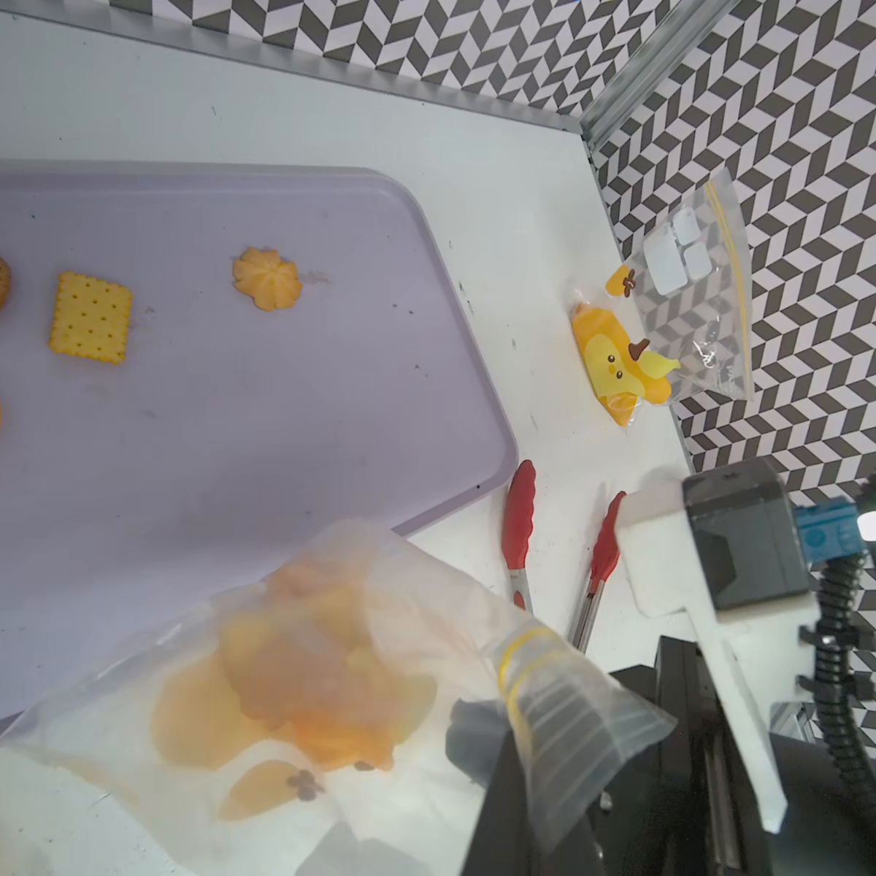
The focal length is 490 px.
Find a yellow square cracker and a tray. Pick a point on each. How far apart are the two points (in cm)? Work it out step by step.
Yellow square cracker: pixel (95, 302), depth: about 30.6 cm
Tray: pixel (163, 469), depth: about 31.5 cm
Gap in the image plane: about 10.5 cm
Depth gap = 31.5 - 30.6 = 0.9 cm
Total distance = sqrt(gap in the image plane^2 + depth gap^2) = sqrt(10.5^2 + 0.9^2) = 10.5 cm
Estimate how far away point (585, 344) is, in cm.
54.6
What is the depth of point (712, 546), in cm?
12.6
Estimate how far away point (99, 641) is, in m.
0.278
